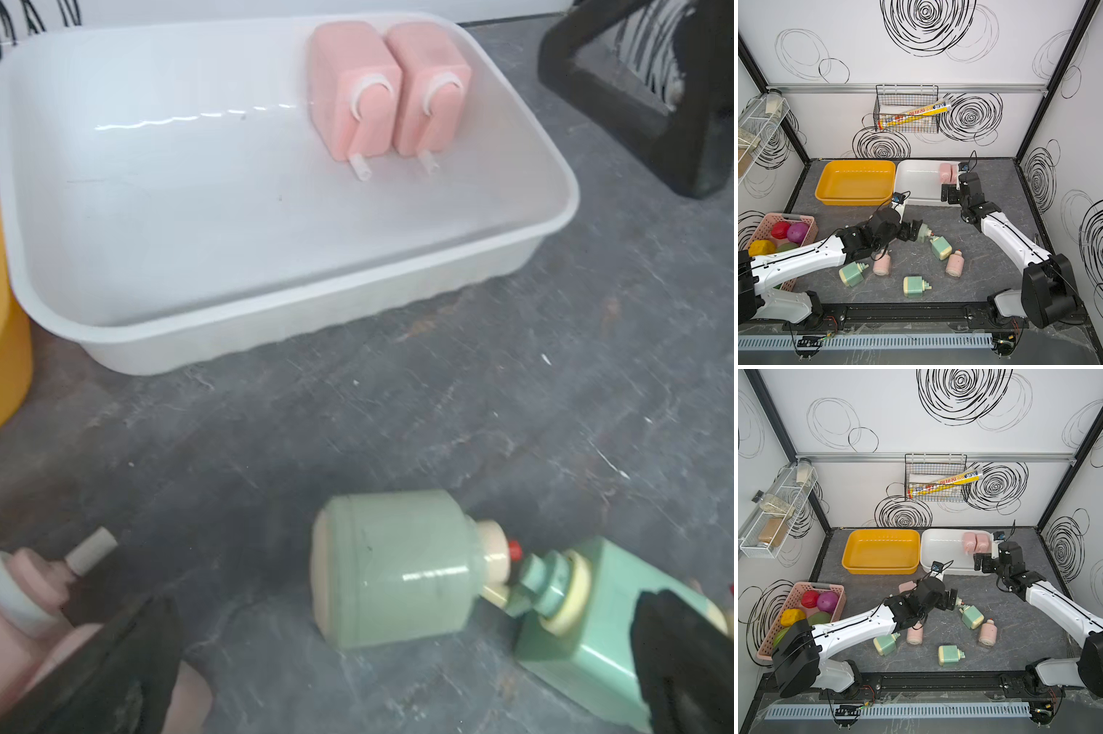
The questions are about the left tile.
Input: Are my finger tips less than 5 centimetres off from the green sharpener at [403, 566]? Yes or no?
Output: no
